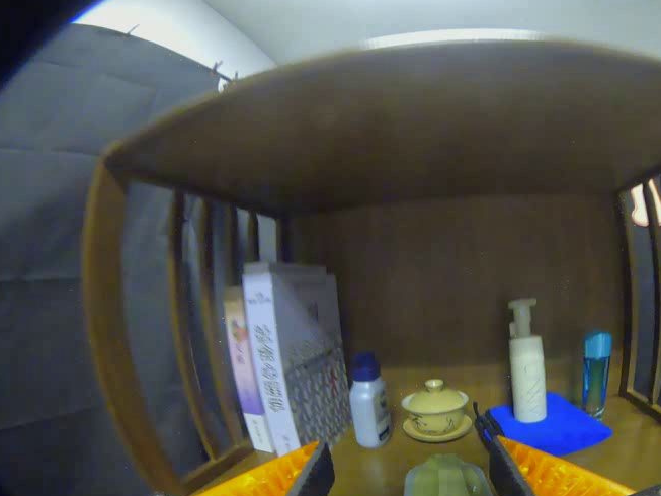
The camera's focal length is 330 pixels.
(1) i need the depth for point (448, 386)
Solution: About 41.4 cm.
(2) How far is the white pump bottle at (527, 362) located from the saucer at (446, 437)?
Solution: Straight line: 14.3 cm.
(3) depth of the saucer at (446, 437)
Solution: Around 30.4 cm.
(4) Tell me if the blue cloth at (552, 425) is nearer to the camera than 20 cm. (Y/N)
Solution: N
